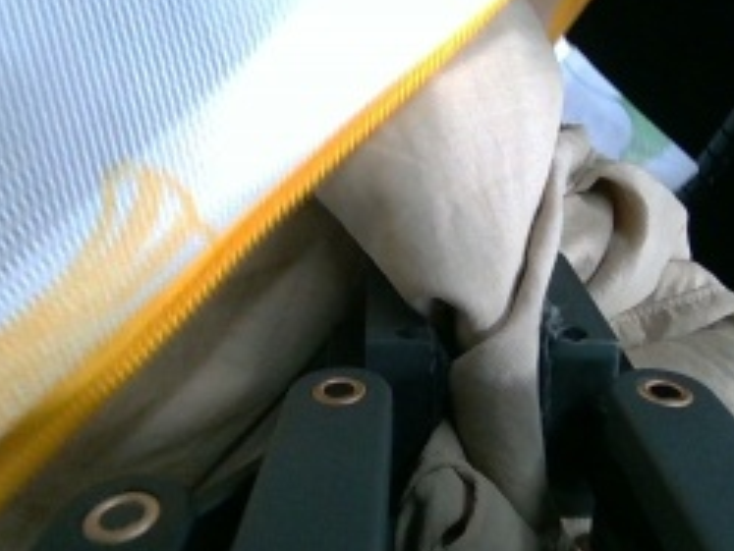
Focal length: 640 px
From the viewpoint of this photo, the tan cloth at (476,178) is 7.9 centimeters away.
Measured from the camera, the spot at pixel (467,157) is 7.9 centimeters away.
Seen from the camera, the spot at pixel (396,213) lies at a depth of 7.9 centimeters.
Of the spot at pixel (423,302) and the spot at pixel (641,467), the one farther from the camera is the spot at pixel (423,302).
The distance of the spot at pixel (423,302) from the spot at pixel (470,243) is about 1.0 centimeters.
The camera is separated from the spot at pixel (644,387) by 6.9 centimeters.
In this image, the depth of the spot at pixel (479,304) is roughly 7.9 centimeters.
